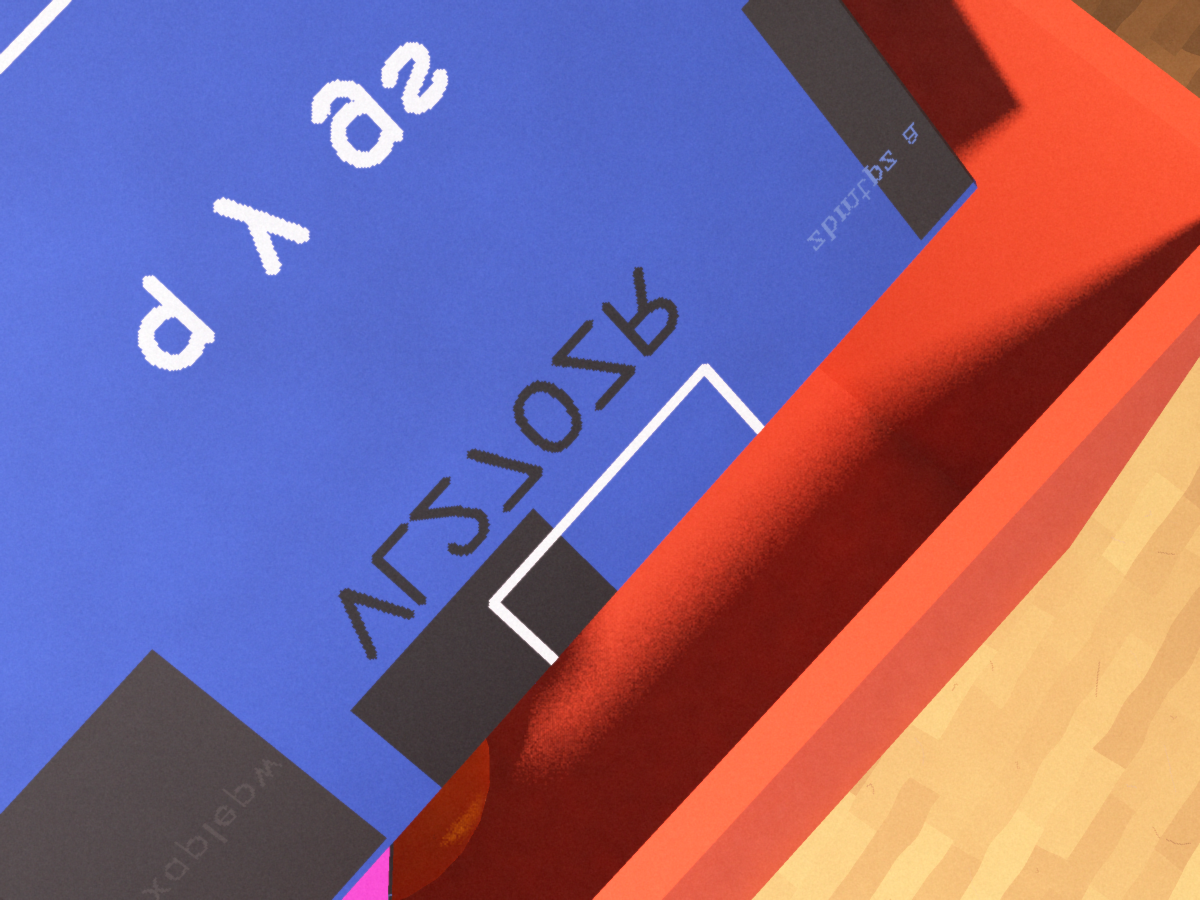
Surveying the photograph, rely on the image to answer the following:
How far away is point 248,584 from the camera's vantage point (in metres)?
0.357

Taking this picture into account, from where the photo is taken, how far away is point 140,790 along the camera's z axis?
14.12 inches

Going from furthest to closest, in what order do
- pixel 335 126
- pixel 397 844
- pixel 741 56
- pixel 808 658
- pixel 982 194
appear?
1. pixel 808 658
2. pixel 397 844
3. pixel 982 194
4. pixel 741 56
5. pixel 335 126

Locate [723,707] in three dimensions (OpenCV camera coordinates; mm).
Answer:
(33, 70, 595)

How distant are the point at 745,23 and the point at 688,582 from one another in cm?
26.1

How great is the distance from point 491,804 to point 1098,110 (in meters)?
0.258

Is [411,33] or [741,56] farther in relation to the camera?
[741,56]

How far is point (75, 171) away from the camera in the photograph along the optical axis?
32.4cm

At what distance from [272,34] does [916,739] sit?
328 millimetres

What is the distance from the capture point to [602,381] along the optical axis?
376 millimetres

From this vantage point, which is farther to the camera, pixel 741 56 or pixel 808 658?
pixel 808 658

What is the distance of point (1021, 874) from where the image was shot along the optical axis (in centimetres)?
58.3

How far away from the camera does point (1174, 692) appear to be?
600mm

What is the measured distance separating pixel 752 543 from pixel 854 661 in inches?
9.26

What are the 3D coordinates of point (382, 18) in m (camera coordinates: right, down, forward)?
(-0.034, -0.067, 0.339)

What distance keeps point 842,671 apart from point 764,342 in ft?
0.196

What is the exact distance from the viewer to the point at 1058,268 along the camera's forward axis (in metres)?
0.484

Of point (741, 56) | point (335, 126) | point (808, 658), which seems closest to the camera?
point (335, 126)

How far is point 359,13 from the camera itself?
337 mm

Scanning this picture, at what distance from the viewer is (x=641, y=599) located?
1.985 feet

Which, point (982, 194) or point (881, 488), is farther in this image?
point (881, 488)

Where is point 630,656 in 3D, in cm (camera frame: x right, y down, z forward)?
(0.8, 5.6, 60.0)

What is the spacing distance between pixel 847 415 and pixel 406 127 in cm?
29.9
